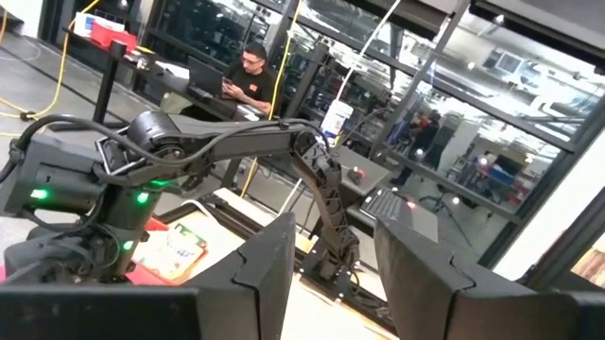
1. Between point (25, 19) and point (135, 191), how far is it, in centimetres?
522.8 cm.
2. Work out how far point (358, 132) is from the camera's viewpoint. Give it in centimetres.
346.3 cm.
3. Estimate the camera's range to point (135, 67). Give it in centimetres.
213.0 cm.
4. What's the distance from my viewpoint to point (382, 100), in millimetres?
3373 mm.
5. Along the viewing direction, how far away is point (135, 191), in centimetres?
31.9 cm.
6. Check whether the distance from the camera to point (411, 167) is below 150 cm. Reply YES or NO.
NO.
